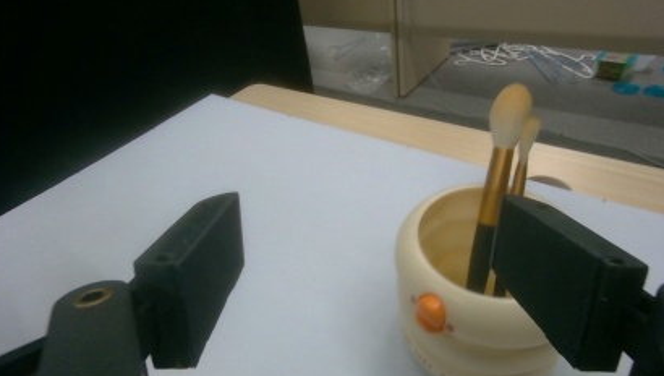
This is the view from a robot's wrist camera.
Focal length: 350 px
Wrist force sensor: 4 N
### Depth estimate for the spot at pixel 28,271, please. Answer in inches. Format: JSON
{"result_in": 14.3}

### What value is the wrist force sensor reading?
The wrist force sensor reads 4 N.

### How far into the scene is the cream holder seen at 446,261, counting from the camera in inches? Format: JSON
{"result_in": 9.9}

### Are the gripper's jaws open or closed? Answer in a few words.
Open, spread wide apart

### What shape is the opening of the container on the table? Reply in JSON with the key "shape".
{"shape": "round"}

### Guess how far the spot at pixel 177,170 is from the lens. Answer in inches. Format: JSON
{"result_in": 18.2}

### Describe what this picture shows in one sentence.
A gripper's two dark jaws are over a white-topped table, with a cream pot holding makeup-style brushes near the right jaw.

